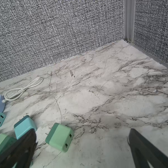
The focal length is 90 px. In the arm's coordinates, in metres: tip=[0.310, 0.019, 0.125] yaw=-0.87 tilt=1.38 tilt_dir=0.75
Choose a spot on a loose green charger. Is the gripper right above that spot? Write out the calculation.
Loose green charger: pixel (59, 137)
Where the gripper would land: (101, 165)
Gap right in the image ≈ -0.074 m
Gap up in the image ≈ 0.041 m
Image right, in the arm's axes = (cos(yaw), sin(yaw)) = (cos(-0.87), sin(-0.87)) = (0.645, -0.764)
Image up, in the arm's axes = (-sin(yaw), cos(yaw)) = (0.764, 0.645)
Move = gap right × image right + gap up × image up = -0.074 × (0.645, -0.764) + 0.041 × (0.764, 0.645) = (-0.016, 0.083) m
New position = tip + move = (0.310, 0.019) + (-0.016, 0.083) = (0.294, 0.102) m
Distance to move = √((-0.016)² + 0.083²) = 0.085 m
Lined up (within 0.02 m)? 0.085 ≥ 0.02, so no
